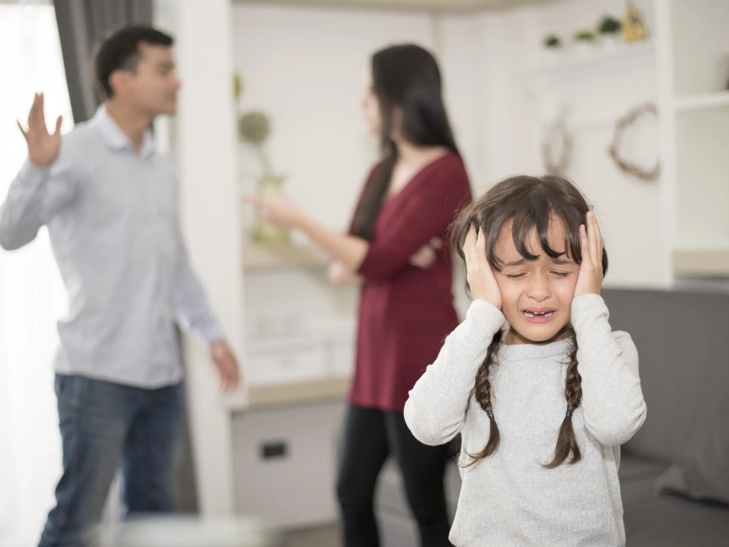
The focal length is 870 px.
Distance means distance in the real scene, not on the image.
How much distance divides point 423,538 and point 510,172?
6.89 feet

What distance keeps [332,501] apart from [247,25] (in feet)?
6.62

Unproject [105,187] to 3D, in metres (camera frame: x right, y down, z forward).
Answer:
(-0.62, -0.21, 2.08)

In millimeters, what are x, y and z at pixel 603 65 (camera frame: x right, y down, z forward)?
(963, -838, 3496)

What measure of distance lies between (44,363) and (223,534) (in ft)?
5.91

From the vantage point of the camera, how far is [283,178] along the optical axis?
338 centimetres

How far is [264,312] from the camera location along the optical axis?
3.62 metres

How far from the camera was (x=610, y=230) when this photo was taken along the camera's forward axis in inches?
139

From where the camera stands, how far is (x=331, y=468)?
372 cm

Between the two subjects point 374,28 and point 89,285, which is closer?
point 89,285

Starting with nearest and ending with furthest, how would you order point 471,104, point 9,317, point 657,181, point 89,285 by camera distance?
1. point 89,285
2. point 9,317
3. point 657,181
4. point 471,104

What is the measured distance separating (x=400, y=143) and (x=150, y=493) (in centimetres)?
110

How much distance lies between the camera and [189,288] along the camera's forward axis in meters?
2.41

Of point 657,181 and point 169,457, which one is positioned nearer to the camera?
point 169,457

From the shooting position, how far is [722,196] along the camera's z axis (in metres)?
2.87

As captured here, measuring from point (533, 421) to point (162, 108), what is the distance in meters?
1.37

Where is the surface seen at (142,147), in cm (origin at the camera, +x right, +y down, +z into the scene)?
(-57, -32, 224)

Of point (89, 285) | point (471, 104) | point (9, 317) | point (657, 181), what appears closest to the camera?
point (89, 285)

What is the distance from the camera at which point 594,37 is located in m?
3.39

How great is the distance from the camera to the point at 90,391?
79.8 inches

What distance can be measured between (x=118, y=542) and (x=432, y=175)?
1145 millimetres

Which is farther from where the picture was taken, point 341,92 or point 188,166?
point 341,92

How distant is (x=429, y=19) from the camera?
12.6 ft
